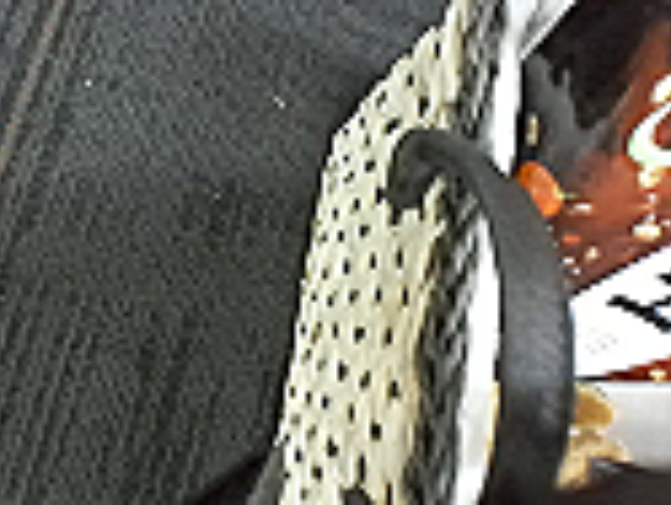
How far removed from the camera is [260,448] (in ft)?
0.909

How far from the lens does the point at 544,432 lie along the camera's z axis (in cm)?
8.5

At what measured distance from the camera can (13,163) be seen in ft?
0.858

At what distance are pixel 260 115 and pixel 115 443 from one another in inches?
8.17

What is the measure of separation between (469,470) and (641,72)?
0.115m

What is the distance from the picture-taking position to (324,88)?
0.321 meters

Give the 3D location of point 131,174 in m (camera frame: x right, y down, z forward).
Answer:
(-0.117, -0.044, 0.278)

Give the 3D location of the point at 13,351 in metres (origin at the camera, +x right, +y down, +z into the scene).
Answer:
(-0.167, 0.052, 0.249)

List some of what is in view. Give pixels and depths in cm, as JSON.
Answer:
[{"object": "basket", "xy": [367, 351], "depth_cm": 18.9}]

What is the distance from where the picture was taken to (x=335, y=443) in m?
0.200

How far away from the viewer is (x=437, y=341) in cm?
14.3

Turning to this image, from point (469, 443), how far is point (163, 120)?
0.246 metres

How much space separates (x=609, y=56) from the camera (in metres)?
0.128

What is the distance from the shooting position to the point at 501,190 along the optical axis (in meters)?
0.107

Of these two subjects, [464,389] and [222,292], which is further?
[222,292]

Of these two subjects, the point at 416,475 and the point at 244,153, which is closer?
the point at 416,475

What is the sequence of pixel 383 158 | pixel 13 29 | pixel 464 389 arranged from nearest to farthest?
pixel 464 389 → pixel 383 158 → pixel 13 29

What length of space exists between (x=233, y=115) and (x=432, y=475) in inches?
9.45
